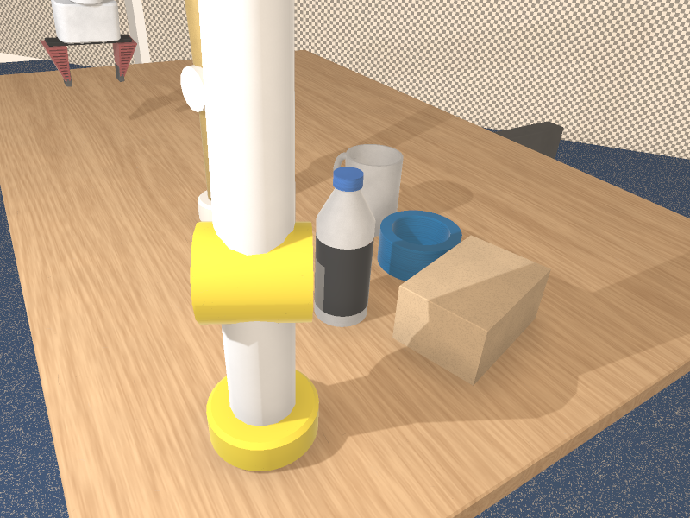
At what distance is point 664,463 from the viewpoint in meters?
1.277

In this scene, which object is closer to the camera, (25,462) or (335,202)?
(335,202)

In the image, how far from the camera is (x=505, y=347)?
1.833 feet

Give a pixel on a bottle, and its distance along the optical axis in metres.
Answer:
(343,251), 0.529 metres

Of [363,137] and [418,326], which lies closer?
[418,326]

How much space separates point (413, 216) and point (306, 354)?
0.264 m

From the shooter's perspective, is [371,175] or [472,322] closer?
[472,322]

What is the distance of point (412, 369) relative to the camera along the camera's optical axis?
534 mm

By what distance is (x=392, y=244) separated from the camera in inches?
25.60

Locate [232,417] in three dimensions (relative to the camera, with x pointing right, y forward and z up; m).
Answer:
(-0.093, 0.430, -0.130)

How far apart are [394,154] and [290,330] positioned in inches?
16.78

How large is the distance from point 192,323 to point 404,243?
26.7 cm

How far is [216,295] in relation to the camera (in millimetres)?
339

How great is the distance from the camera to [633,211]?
85.8cm

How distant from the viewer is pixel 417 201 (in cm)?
85.1

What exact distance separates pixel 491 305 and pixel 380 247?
20.1cm

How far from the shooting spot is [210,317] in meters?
0.351

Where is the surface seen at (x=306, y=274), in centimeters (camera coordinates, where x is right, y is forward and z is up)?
(-2.5, 34.2, -1.0)

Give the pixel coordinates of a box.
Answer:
[469,306]
